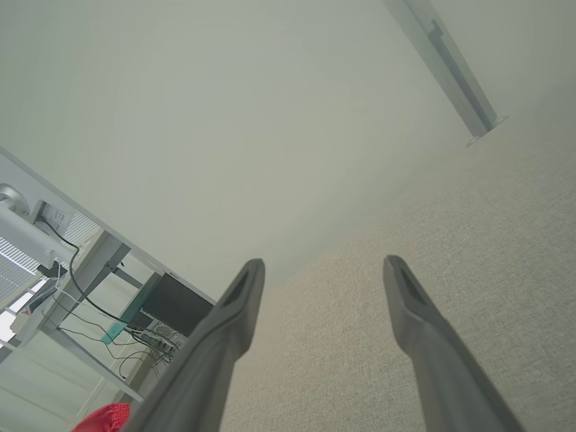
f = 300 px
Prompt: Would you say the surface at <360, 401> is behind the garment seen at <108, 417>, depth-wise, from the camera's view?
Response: no

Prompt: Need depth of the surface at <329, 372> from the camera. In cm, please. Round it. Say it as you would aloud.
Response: twenty-nine centimetres

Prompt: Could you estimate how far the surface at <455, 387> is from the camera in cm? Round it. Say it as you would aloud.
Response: six centimetres

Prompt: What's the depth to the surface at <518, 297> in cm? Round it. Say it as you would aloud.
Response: twenty centimetres

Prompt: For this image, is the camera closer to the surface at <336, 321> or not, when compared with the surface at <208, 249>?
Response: yes

